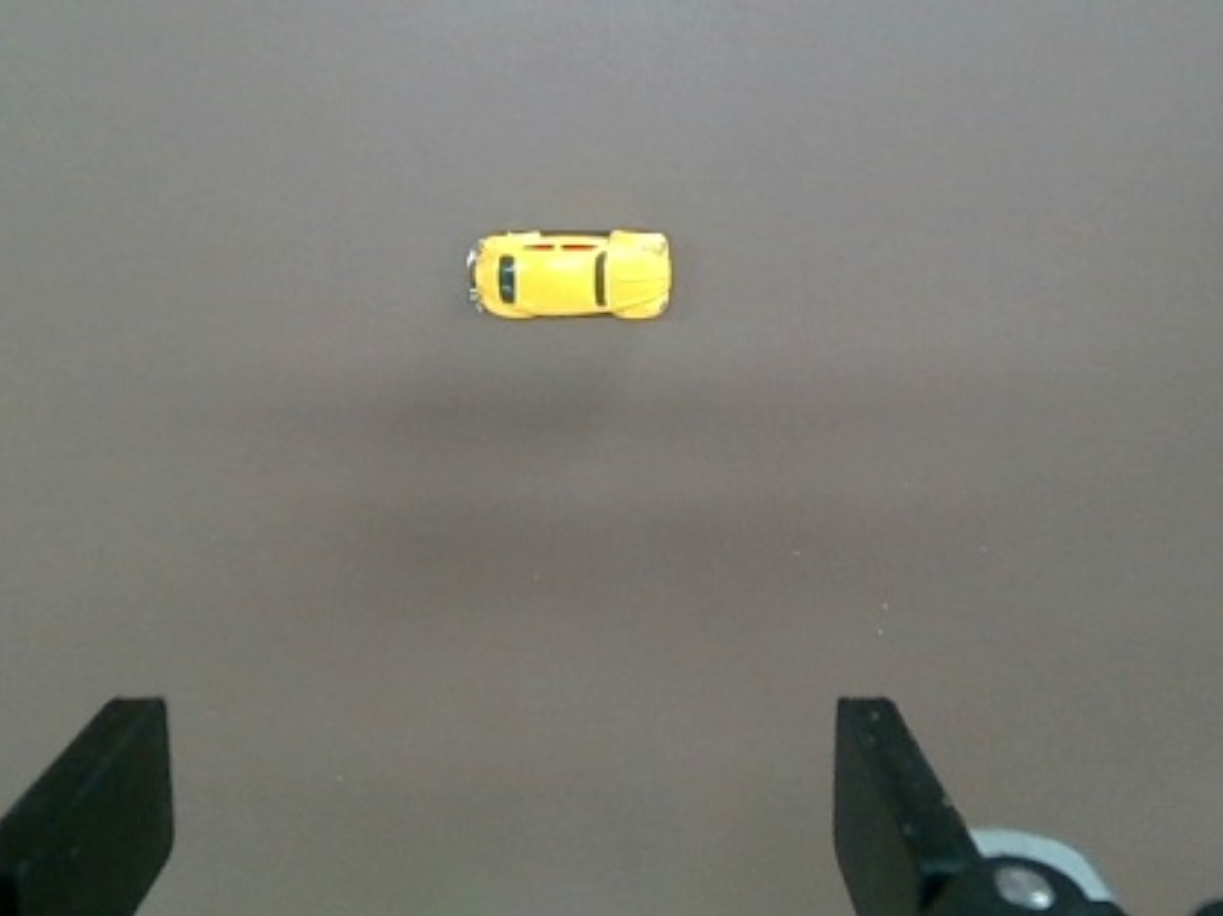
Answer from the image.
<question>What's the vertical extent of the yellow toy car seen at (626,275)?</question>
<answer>Approx. 3.3 cm.</answer>
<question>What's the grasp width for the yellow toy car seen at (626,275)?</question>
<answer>Approx. 4.3 cm.</answer>
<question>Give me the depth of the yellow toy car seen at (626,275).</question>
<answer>Approx. 60.6 cm.</answer>
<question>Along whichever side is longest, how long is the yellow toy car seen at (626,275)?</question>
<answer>Approx. 10.9 cm.</answer>
